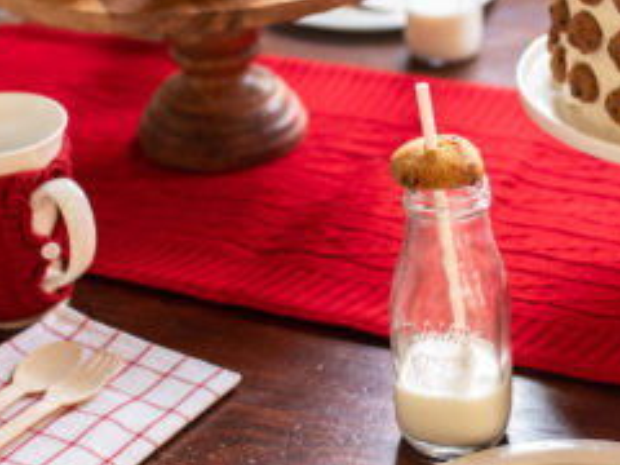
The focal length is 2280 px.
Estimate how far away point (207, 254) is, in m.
1.395
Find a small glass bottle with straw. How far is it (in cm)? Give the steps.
Location: (448, 300)
Edge pixels: (424, 83), (455, 453)
Size in the image = sqrt((455 - 424)^2 + (453 - 83)^2) = 371 px
True size: about 19.0 cm
Distance from the camera = focal length * true size / size in the image = 2280 * 19.0 / 371 = 116.8 cm
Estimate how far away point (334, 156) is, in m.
1.526
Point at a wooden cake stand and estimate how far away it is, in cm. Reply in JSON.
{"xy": [215, 32], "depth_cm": 142.6}
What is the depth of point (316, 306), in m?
1.326
